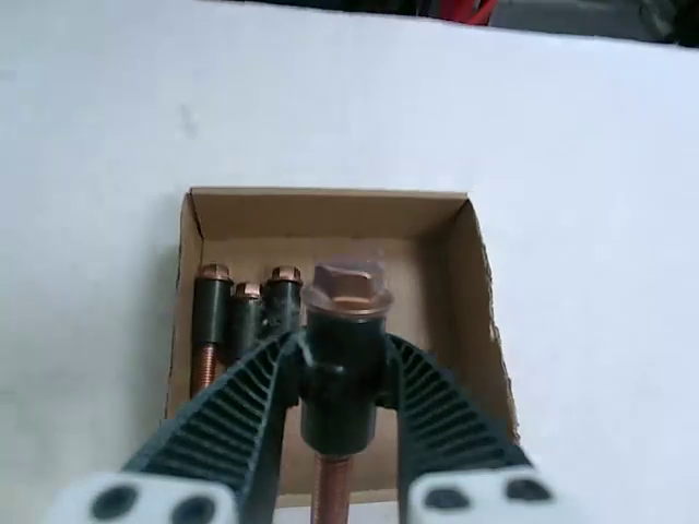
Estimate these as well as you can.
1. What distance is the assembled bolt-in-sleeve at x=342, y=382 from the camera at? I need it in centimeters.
I'd say 11.5 centimeters.
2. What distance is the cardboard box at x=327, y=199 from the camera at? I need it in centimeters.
I'd say 25.1 centimeters.
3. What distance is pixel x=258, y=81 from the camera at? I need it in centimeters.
I'd say 33.3 centimeters.
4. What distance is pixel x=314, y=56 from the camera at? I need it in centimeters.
I'd say 35.1 centimeters.
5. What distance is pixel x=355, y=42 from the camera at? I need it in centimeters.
I'd say 36.3 centimeters.
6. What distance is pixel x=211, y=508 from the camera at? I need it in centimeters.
I'd say 7.2 centimeters.
